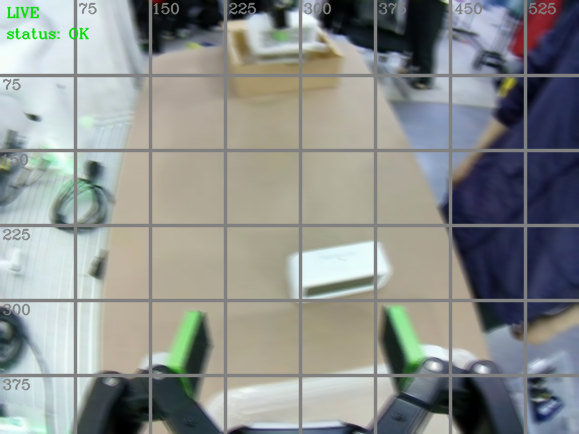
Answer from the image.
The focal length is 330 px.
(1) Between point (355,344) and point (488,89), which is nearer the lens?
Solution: Point (355,344)
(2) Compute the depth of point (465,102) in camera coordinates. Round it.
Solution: 2.25 meters
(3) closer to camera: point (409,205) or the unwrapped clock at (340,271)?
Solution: The unwrapped clock at (340,271)
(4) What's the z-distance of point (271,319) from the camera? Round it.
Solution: 0.46 meters
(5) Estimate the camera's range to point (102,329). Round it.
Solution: 0.43 meters
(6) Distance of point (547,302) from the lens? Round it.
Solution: 0.46 meters
